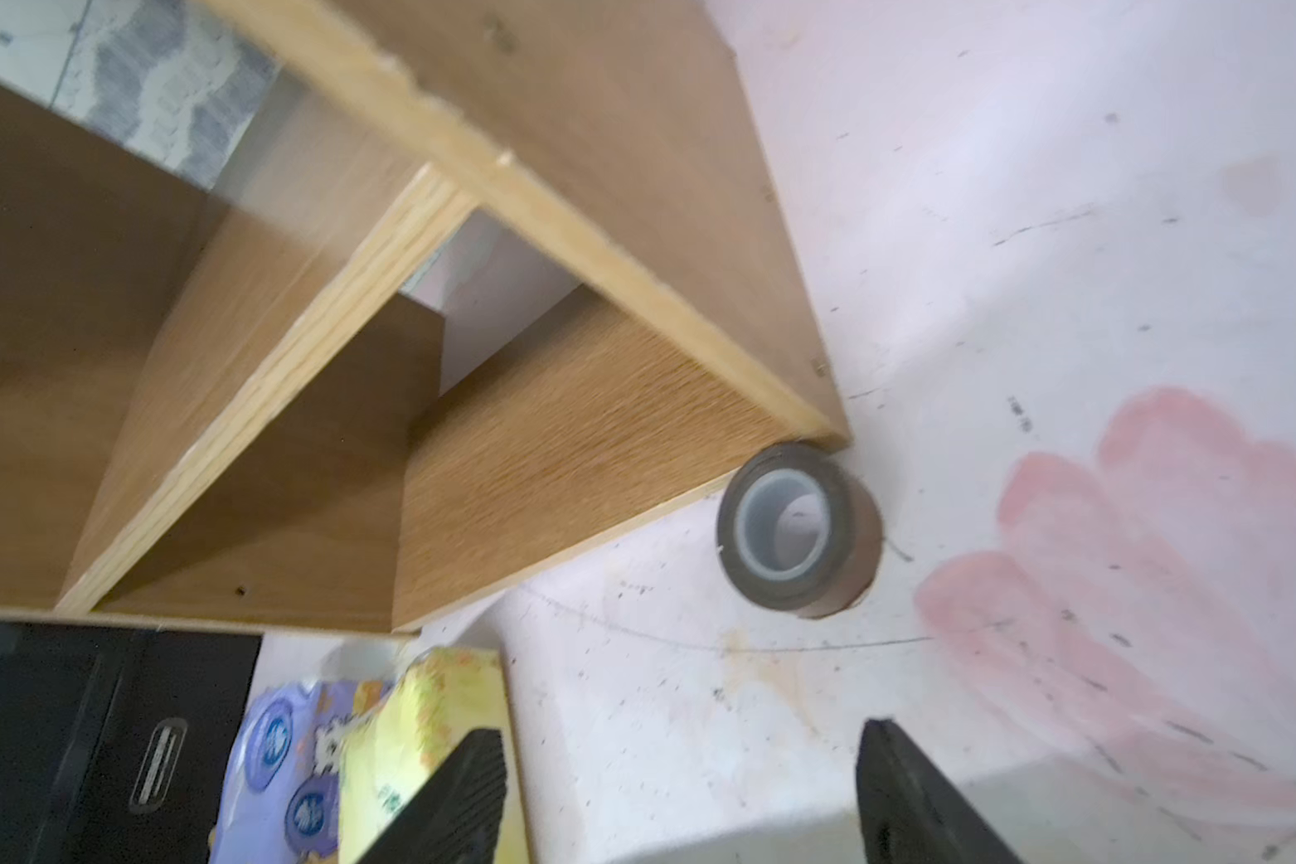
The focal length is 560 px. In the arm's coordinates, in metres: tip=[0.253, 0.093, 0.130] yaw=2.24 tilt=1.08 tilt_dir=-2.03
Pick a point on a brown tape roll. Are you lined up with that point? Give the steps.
Brown tape roll: pixel (796, 518)
Going straight down, the gripper lands at: (911, 745)
Offset right in the picture ≈ -0.030 m
Offset up in the picture ≈ 0.075 m
Picture right, in the arm's axes = (cos(yaw), sin(yaw)) = (cos(2.24), sin(2.24)) = (-0.620, 0.784)
Picture up, in the arm's axes = (-sin(yaw), cos(yaw)) = (-0.784, -0.620)
Move = offset right × picture right + offset up × picture up = -0.030 × (-0.620, 0.784) + 0.075 × (-0.784, -0.620) = (-0.040, -0.070) m
Target = tip + move = (0.253, 0.093) + (-0.040, -0.070) = (0.213, 0.023) m
Length of the move = √((-0.040)² + (-0.070)²) = 0.081 m
Lined up (within 0.02 m)? 0.081 ≥ 0.02, so no
